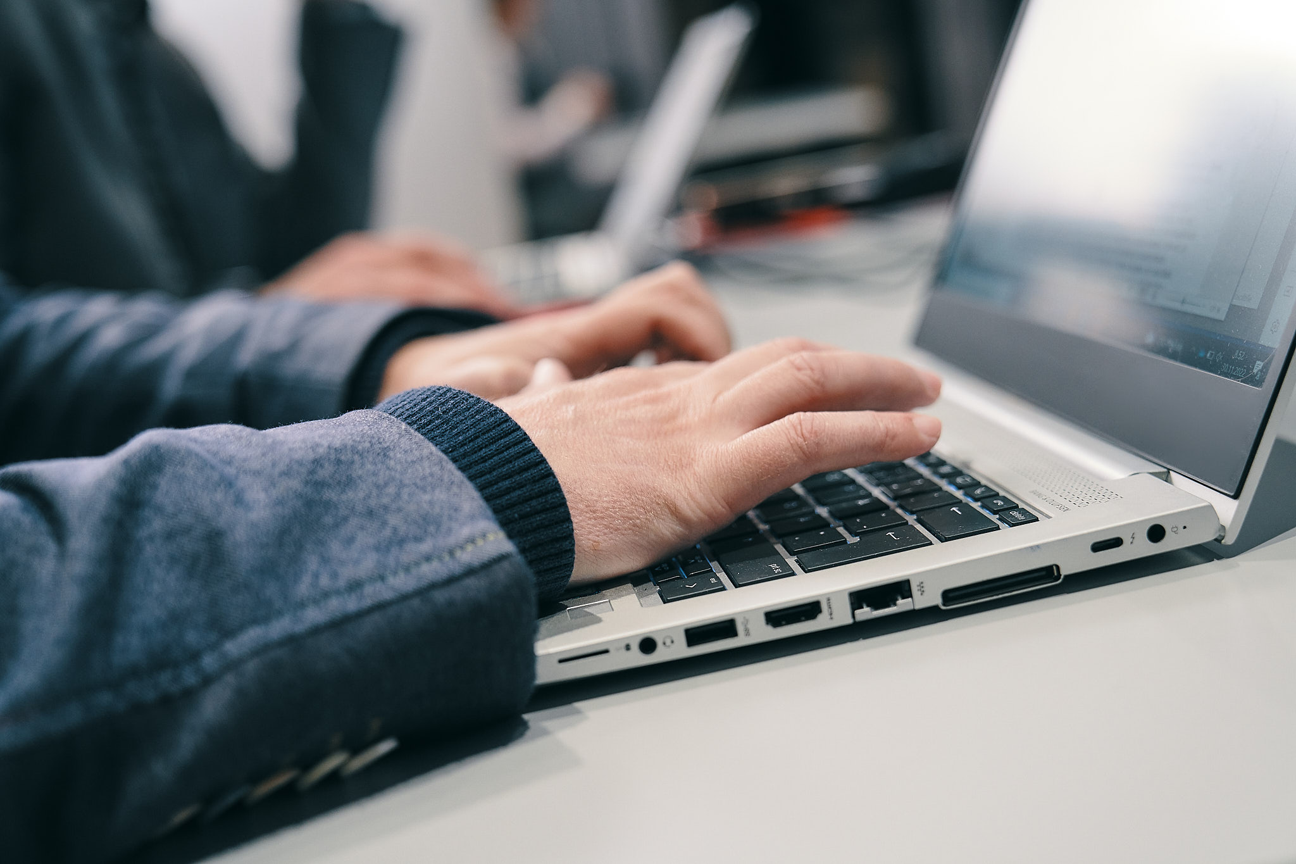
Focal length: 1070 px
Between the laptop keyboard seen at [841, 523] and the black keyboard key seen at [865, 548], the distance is 2 centimetres.
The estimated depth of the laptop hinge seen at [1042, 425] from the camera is 38 centimetres.
